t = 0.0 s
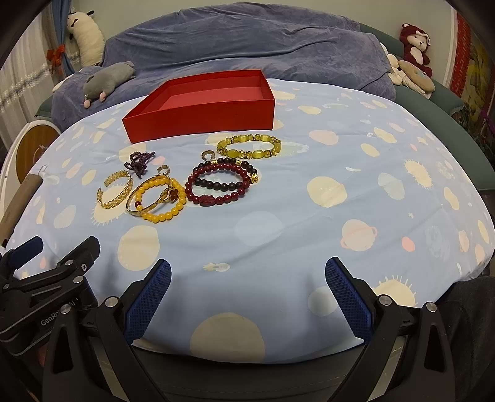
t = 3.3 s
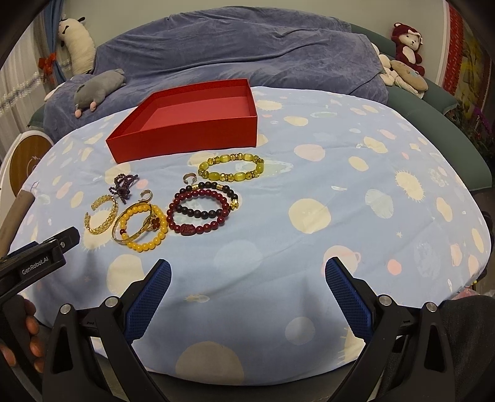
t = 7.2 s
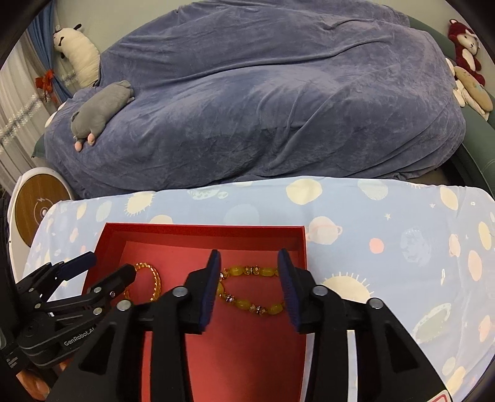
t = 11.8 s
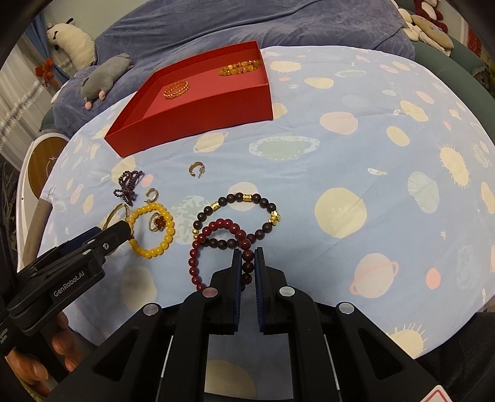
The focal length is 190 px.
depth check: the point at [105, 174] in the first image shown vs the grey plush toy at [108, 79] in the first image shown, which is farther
the grey plush toy at [108, 79] in the first image shown

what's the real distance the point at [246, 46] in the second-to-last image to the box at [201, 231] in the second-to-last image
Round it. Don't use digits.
thirty-seven inches

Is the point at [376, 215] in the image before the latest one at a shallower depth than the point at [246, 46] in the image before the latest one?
yes

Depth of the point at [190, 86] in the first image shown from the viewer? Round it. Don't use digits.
sixteen inches

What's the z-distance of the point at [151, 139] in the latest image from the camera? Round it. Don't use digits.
nine inches

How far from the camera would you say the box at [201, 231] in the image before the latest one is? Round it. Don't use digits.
seven inches

